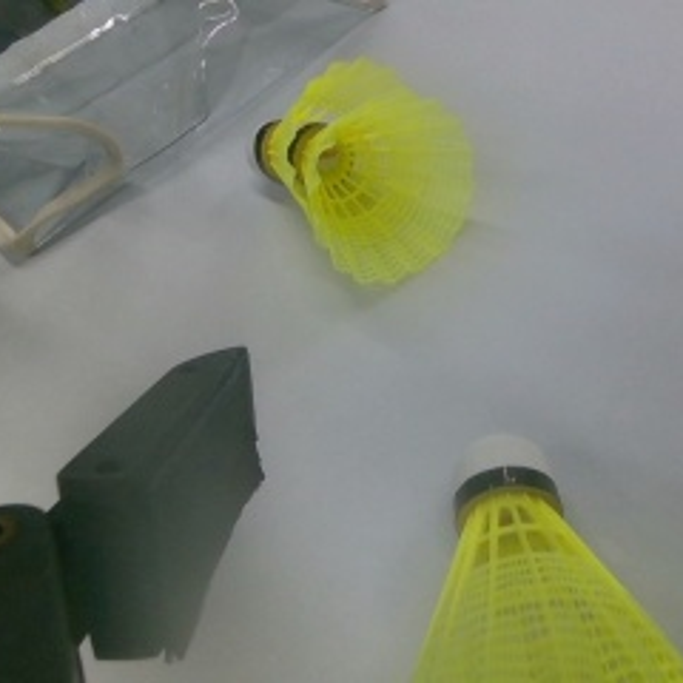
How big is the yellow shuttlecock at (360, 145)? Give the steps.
True span ≈ 7.6 cm
Edges: (312, 84), (442, 250)
Apparent span = √((442 - 312)² + (250 - 84)²) = 211 px
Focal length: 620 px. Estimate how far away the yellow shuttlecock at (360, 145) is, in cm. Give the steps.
Distance from the camera = focal length · true span / apparent span = 620 · 7.6 / 211 = 22.3 cm
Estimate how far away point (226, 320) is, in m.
0.237
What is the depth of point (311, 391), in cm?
20.8
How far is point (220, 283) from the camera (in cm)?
25.1
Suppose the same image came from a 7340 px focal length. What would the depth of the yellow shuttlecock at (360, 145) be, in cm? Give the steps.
Distance from the camera = focal length · true span / apparent span = 7340 · 7.6 / 211 = 264.4 cm
